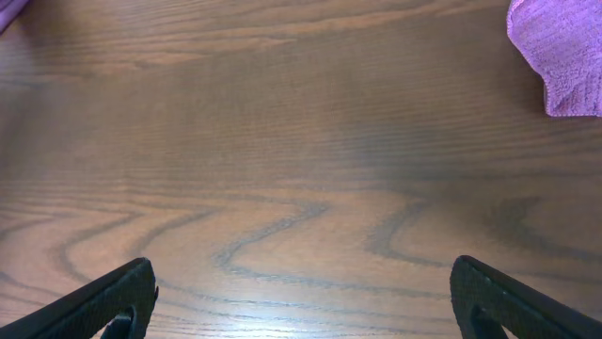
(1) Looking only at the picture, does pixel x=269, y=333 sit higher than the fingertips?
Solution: No
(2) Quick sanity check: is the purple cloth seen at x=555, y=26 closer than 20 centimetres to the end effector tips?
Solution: No
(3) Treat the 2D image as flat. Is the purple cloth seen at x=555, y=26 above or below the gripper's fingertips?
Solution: Above
